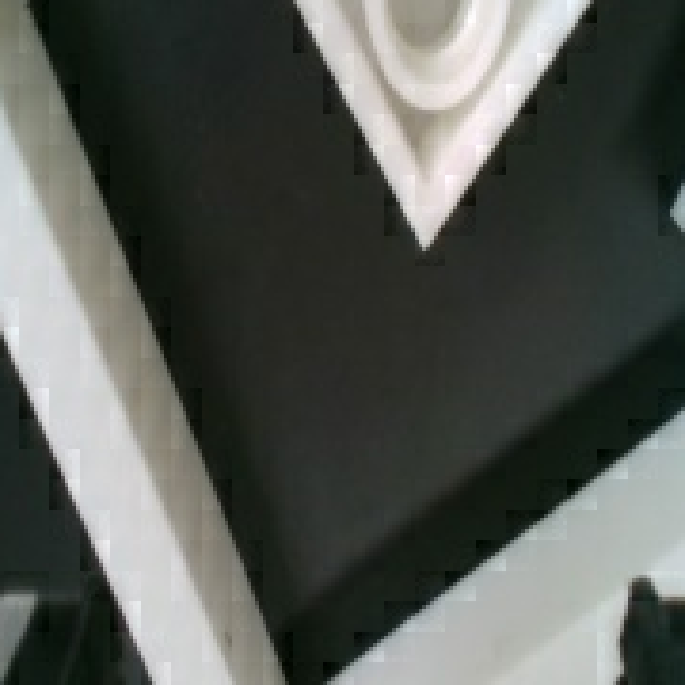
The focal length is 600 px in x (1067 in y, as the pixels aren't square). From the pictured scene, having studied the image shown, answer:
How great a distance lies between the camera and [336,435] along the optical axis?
0.628 ft

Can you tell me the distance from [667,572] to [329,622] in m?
0.102

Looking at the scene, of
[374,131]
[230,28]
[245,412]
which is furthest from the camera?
[245,412]

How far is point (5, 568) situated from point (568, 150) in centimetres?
19.3

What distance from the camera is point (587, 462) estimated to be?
0.194 m

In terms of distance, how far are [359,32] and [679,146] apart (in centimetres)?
9.8

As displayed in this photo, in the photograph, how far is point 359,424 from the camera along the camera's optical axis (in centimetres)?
19.1

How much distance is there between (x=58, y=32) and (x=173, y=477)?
7.6cm

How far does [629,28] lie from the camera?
0.548ft

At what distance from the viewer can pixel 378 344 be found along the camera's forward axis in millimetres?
185

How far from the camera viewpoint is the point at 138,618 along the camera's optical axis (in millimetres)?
168

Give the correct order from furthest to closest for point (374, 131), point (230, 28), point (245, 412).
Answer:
1. point (245, 412)
2. point (230, 28)
3. point (374, 131)

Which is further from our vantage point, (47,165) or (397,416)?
(397,416)

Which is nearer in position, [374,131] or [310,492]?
[374,131]

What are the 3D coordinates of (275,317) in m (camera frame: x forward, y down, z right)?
(0.183, -0.004, -0.020)

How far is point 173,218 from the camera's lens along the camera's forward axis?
17.6 cm

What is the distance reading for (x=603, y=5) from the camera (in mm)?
166

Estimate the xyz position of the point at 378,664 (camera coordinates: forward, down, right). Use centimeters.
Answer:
(20.3, 6.1, 1.2)

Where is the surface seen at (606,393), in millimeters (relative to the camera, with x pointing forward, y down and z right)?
(190, 9, 82)

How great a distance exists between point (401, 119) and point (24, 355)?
100 mm

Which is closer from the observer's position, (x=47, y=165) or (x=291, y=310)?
(x=47, y=165)

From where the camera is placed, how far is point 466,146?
0.466ft

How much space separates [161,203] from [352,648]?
0.105 metres
